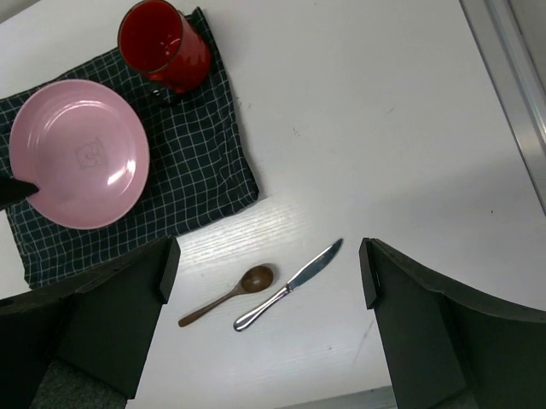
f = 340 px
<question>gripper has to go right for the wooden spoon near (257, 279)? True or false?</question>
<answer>False</answer>
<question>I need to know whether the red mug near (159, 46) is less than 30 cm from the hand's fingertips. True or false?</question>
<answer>False</answer>
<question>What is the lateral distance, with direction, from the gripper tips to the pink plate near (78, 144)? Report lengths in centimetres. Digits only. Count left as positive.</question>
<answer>28.1</answer>
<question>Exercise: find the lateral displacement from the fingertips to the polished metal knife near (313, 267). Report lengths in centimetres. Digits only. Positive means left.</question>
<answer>-4.7</answer>
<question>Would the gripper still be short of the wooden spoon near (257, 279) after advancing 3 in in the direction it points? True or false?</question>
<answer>True</answer>
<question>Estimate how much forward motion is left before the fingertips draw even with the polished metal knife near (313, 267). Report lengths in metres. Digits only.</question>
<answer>0.129</answer>
